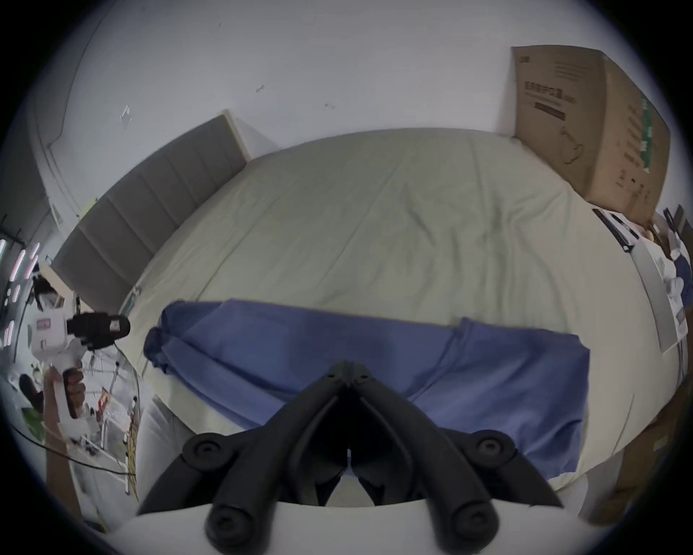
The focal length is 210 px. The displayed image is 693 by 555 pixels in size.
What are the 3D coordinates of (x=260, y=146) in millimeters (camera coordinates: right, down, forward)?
(-512, -778, 992)

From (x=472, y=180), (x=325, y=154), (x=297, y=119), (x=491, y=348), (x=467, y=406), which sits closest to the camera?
(x=467, y=406)

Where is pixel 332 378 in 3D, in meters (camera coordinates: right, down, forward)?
(-0.006, 0.046, 0.087)

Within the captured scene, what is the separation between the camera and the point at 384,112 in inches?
29.56

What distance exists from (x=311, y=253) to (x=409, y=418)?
30.2 centimetres

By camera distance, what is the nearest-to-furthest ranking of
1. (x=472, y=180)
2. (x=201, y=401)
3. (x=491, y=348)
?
(x=491, y=348), (x=201, y=401), (x=472, y=180)

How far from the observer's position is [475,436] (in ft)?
0.158

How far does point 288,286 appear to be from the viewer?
0.990 ft

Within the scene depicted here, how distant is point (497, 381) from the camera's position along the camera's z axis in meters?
0.149

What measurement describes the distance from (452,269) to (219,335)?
336 mm

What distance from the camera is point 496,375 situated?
15.1cm

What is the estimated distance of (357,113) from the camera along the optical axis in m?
0.781

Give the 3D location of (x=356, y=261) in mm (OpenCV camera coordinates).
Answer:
(14, -25, 301)

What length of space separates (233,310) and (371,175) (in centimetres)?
43.1

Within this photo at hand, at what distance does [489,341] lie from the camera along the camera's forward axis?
0.178 meters

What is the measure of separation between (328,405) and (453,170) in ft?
1.788

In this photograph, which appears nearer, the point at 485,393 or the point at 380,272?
the point at 485,393

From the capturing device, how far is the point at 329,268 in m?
0.304

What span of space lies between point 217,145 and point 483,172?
116.9 cm

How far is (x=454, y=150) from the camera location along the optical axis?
0.498 meters

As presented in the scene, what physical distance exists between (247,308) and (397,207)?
12.10 inches

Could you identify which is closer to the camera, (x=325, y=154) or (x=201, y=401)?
(x=201, y=401)

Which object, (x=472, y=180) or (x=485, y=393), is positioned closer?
(x=485, y=393)
